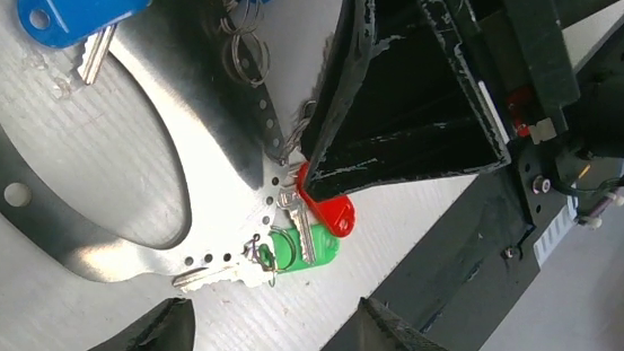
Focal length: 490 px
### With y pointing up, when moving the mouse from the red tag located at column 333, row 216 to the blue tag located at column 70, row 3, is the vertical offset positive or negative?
positive

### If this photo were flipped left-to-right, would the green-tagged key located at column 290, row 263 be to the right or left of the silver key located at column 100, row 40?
left

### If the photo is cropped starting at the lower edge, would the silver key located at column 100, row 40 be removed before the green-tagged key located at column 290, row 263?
no

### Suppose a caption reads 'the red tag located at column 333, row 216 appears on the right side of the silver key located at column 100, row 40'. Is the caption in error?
no

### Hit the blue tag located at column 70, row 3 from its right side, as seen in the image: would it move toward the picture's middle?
no

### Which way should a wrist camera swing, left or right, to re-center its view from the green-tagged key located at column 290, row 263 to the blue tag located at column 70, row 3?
left

